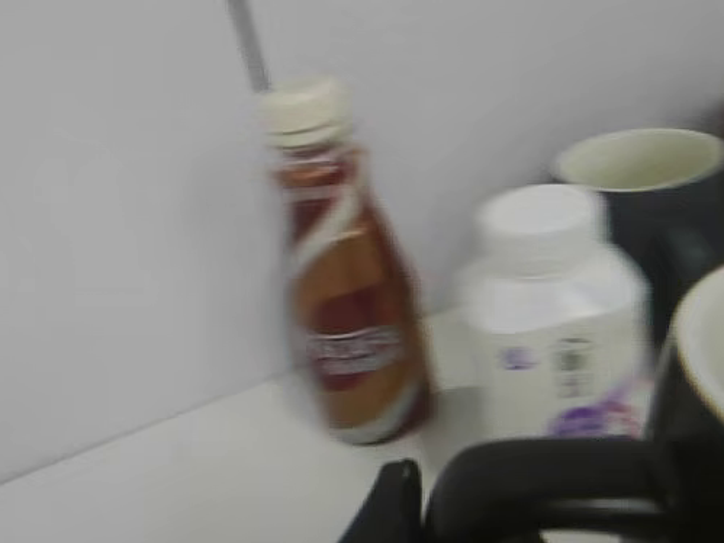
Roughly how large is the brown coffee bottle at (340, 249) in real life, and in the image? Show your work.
Physical size ≈ 15.9 cm
Opposite edges: (305, 81), (380, 440)
Apparent size = √((380 - 305)² + (440 - 81)²) = 367 px
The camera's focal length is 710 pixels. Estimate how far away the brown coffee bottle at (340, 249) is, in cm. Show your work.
Depth = focal length · physical size / apparent size = 710 · 15.9 / 367 = 30.8 cm
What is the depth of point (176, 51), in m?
0.314
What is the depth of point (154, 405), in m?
0.381
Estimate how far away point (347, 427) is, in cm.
33.1
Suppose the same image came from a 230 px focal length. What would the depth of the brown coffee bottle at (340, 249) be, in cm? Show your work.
Depth = focal length · physical size / apparent size = 230 · 15.9 / 367 = 10.0 cm
